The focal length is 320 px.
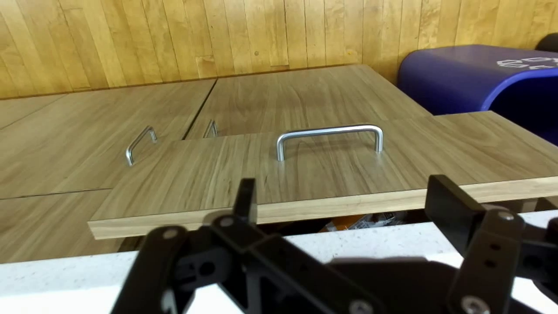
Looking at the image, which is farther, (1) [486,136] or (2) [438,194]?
(1) [486,136]

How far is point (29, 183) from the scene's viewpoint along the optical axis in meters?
0.456

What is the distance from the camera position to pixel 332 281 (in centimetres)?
7.6

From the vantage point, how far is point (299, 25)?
951 mm

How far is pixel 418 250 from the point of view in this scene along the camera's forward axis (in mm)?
240

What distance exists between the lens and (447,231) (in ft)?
0.460

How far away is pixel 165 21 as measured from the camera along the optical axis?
93.4cm

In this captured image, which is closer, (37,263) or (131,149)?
(37,263)

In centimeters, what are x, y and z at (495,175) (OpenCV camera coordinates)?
(19.4, 2.0, 28.9)

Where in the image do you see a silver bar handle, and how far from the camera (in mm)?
(329, 131), 331 mm

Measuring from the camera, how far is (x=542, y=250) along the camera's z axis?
0.106 metres

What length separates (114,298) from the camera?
0.241 meters

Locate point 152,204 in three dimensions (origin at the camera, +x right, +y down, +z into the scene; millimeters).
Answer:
(-118, 47, 290)

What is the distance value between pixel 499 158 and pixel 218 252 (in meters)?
0.315

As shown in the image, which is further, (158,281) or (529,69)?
(529,69)

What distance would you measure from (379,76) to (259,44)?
0.381 metres

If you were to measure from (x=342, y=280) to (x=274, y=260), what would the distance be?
0.019 m

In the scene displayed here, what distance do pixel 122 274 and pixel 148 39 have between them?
0.873 meters
